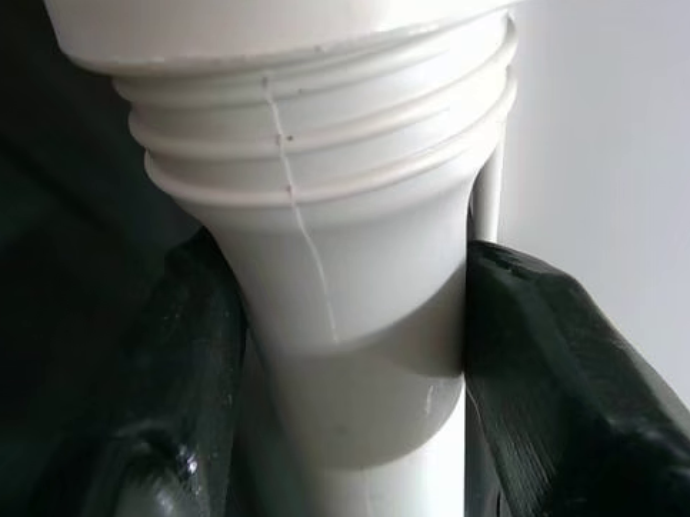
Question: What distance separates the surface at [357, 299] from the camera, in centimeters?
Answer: Approximately 7.3 centimeters

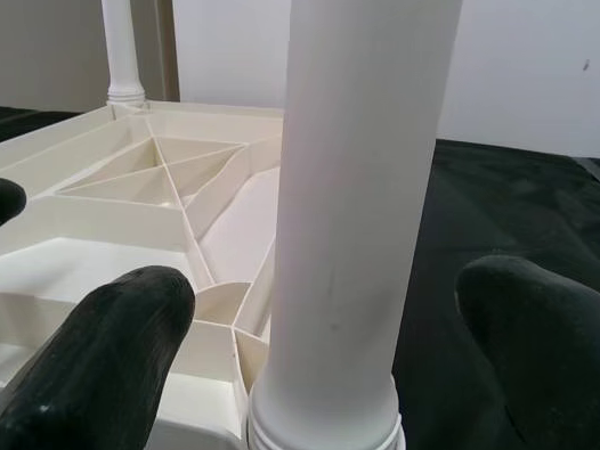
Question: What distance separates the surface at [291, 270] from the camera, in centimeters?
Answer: Approximately 12.1 centimeters

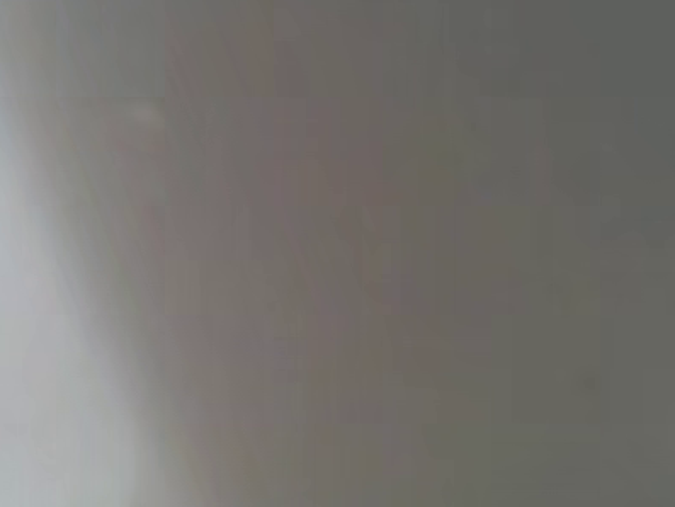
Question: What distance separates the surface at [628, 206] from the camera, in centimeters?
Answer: Approximately 4.5 centimeters

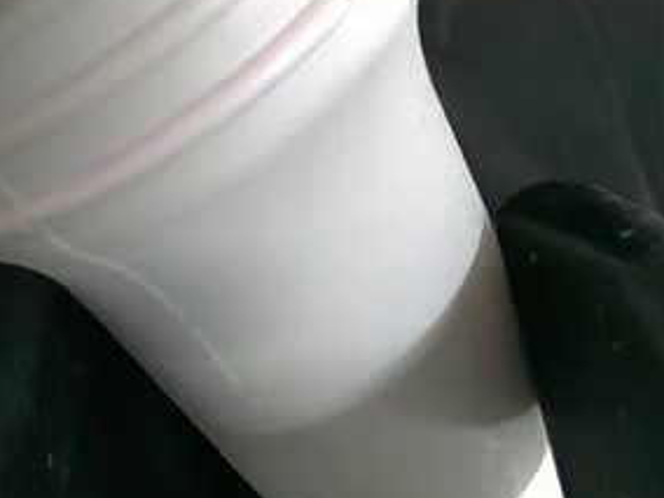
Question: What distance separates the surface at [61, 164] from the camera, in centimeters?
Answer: Approximately 6.0 centimeters

